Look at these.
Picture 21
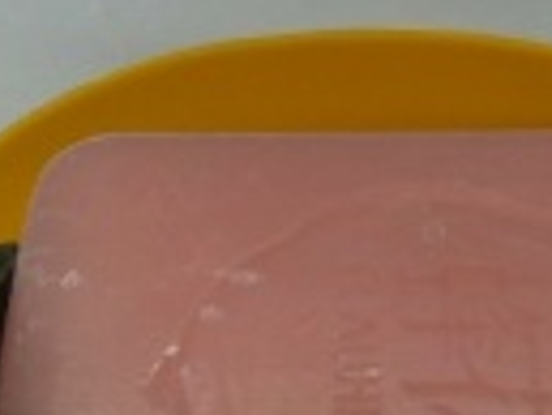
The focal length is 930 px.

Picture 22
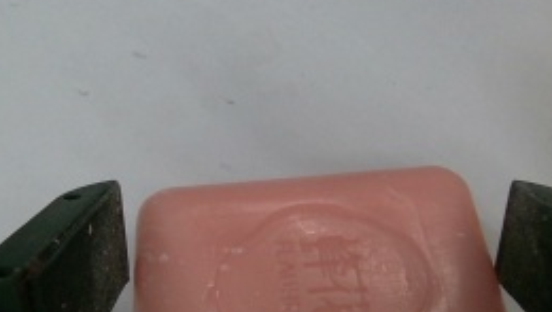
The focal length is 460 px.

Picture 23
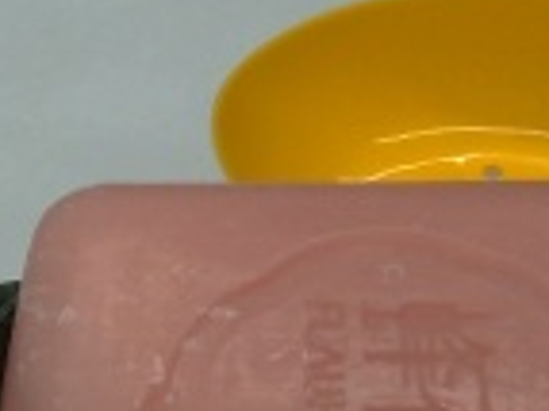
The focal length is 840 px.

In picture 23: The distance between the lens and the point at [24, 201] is 24 cm.
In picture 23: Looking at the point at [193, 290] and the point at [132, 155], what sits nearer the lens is the point at [193, 290].
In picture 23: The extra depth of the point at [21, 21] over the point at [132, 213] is 19 cm.
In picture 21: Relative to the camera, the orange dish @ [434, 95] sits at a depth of 12 cm.
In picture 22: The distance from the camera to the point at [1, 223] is 13 cm.
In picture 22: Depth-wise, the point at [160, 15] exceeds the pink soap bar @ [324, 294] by 8 cm.
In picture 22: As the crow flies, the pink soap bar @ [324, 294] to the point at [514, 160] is 8 cm.
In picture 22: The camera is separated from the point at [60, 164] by 14 cm.
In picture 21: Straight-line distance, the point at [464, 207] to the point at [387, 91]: 4 cm.
